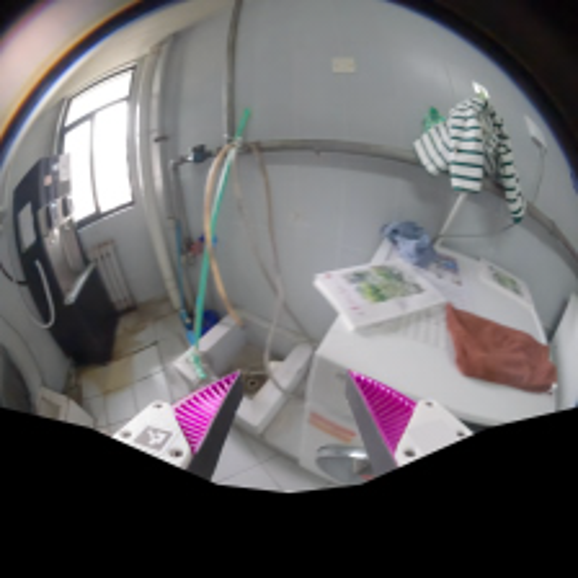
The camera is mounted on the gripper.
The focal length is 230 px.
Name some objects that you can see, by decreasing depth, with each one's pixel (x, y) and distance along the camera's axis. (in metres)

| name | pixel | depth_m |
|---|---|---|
| white radiator | [104, 256] | 1.476 |
| blue cloth | [411, 241] | 0.540 |

